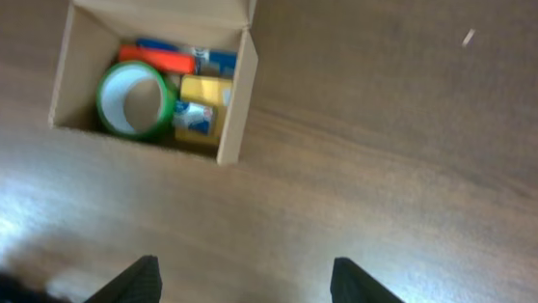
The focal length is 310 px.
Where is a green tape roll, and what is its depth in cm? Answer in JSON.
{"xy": [130, 74], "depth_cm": 38.9}
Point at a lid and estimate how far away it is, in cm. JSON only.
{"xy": [216, 3], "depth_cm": 30.2}
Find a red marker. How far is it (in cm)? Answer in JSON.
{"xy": [169, 61], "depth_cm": 37.5}
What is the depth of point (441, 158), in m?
0.37
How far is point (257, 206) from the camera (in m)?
0.40
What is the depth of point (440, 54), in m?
0.37
